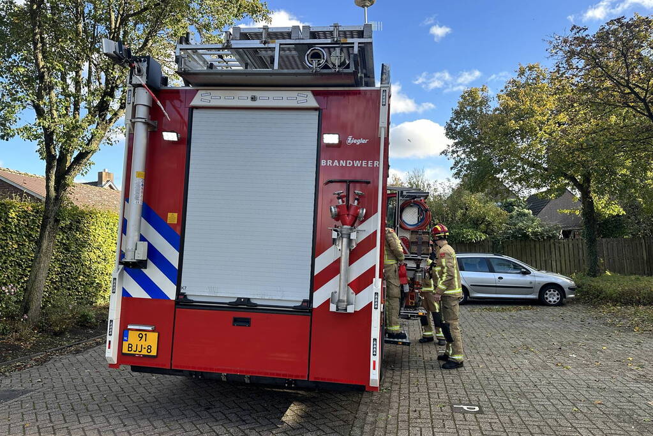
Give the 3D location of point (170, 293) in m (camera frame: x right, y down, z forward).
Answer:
(-1.37, 0.66, 3.90)

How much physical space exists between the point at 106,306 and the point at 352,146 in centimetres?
897

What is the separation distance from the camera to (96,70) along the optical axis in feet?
26.2

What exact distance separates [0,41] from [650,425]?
30.8 feet

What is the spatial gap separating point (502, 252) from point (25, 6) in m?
18.4

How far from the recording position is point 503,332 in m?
8.61

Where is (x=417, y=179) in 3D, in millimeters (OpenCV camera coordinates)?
(6046, -2537, 29578)

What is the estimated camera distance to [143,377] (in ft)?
17.8

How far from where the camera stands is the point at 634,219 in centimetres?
1945

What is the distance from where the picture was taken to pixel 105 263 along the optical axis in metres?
10.6

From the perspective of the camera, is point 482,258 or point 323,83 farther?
point 482,258

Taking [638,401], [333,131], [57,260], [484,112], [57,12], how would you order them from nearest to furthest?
[333,131], [638,401], [57,12], [57,260], [484,112]

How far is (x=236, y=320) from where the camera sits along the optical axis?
3.81 metres

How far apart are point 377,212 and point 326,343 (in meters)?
1.17

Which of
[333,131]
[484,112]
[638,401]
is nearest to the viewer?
[333,131]

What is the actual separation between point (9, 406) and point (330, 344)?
3.39m

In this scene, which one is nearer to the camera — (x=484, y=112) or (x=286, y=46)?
(x=286, y=46)

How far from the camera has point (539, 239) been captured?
20.7m

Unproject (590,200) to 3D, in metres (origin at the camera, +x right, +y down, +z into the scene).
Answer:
(8.83, -0.58, 14.91)

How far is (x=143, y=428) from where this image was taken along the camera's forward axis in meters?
3.94

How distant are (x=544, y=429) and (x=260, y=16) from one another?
8495mm

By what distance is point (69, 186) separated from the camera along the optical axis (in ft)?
25.6

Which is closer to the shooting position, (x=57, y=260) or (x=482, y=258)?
(x=57, y=260)
